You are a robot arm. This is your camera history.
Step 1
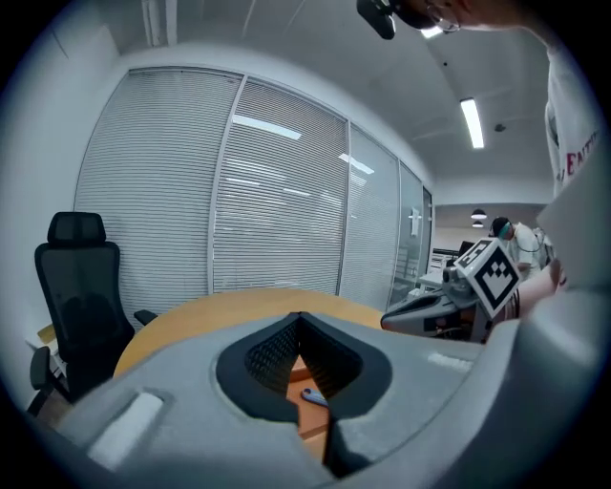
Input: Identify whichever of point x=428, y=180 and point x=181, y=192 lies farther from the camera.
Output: Point x=428, y=180.
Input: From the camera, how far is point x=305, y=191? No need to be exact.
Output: 1.1m.
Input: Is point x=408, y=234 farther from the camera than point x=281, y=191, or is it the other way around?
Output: Point x=408, y=234.
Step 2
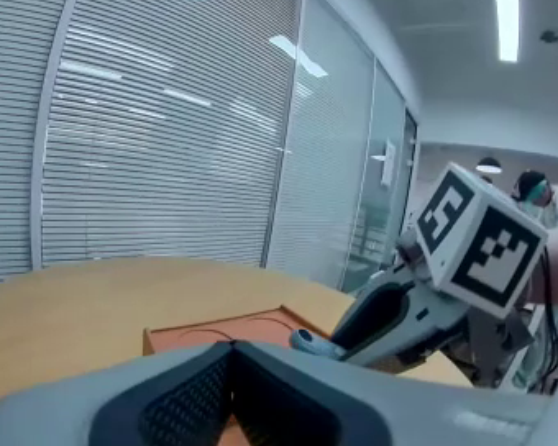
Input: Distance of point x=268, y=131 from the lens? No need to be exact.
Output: 1.2m.
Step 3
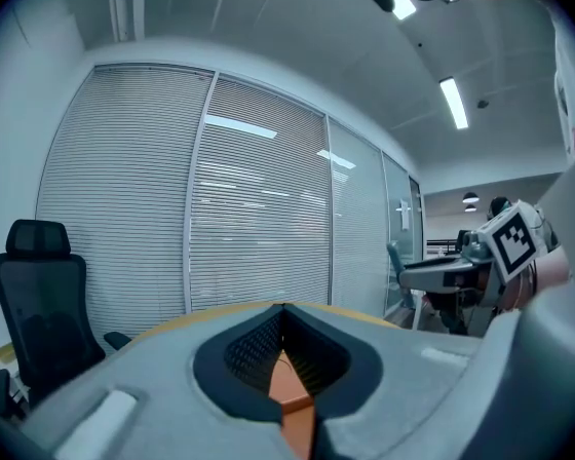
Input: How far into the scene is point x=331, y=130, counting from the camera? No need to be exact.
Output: 1.4m.
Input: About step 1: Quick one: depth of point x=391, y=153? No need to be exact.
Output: 1.7m.
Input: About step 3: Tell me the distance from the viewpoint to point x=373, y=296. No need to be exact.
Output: 1.6m.
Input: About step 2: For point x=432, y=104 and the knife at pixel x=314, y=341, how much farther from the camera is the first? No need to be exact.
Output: 3.3m.
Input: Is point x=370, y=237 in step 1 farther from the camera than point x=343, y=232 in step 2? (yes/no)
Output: No.
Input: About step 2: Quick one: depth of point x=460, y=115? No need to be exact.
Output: 3.3m.
